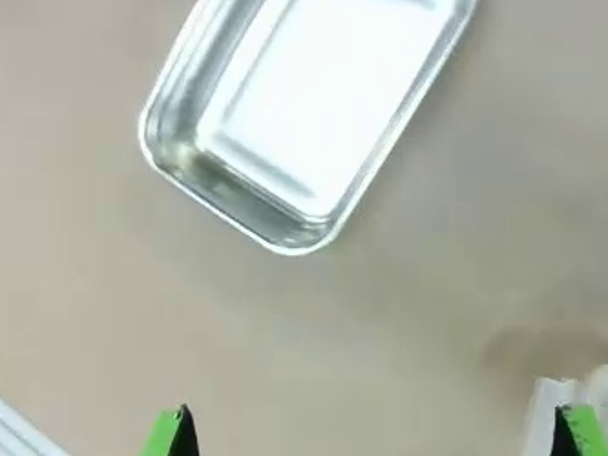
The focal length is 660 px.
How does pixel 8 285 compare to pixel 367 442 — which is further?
pixel 8 285

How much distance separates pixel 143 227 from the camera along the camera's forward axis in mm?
424

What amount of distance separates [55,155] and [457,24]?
0.912ft

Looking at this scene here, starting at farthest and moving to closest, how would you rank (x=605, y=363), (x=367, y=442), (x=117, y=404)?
1. (x=117, y=404)
2. (x=367, y=442)
3. (x=605, y=363)

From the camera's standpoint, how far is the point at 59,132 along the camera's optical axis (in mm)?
430

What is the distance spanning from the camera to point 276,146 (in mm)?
393

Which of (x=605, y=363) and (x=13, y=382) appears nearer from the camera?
(x=605, y=363)

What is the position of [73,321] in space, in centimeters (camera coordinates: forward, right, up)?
(44.9, -16.4, -6.7)

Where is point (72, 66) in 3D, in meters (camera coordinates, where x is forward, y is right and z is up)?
(0.421, -0.158, 0.109)

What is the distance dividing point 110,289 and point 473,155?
253 millimetres

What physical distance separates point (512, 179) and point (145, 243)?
9.23 inches

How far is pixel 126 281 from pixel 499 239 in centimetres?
24.2

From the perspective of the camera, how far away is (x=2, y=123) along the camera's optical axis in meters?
0.441

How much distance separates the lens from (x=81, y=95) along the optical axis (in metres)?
0.422

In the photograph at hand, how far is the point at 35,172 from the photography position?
0.439 m

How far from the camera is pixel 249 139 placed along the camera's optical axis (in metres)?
0.397

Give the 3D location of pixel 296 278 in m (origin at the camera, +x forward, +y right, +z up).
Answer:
(0.404, -0.005, -0.031)

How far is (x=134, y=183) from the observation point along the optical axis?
1.383 feet

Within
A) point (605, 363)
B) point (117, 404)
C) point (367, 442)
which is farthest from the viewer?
point (117, 404)

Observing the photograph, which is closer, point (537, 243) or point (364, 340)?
point (537, 243)

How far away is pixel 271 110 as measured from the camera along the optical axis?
1.283 feet

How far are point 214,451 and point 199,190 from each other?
0.621ft

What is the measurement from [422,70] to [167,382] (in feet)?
0.864
